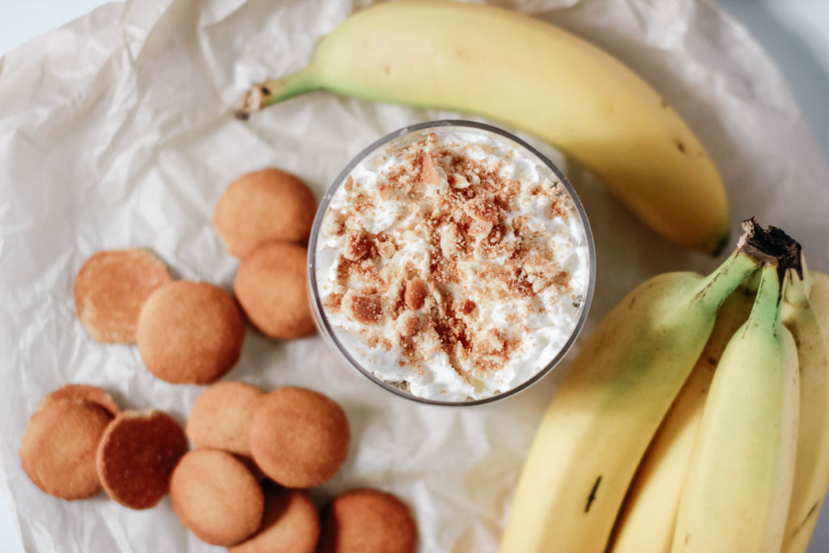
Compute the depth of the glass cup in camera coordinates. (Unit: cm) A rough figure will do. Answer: around 27 cm
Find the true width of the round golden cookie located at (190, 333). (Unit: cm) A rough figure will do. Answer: around 4 cm
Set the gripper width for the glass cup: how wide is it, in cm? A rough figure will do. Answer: around 9 cm
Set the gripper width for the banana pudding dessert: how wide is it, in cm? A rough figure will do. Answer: around 8 cm
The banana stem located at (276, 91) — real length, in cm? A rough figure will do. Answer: around 3 cm
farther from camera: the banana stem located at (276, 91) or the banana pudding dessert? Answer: the banana stem
